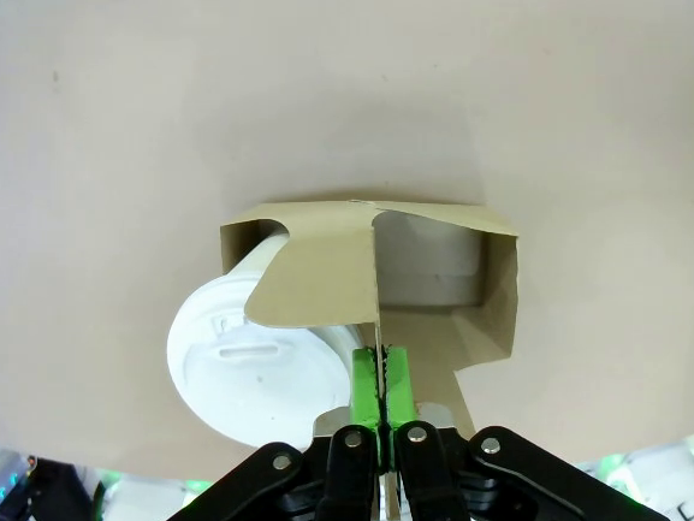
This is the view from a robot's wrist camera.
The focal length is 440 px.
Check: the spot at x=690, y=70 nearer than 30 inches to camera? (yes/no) Yes
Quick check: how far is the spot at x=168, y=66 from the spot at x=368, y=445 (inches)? 12.8
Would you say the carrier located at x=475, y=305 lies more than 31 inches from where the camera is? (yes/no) No
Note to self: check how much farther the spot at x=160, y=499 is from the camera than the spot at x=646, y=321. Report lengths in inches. 8.1
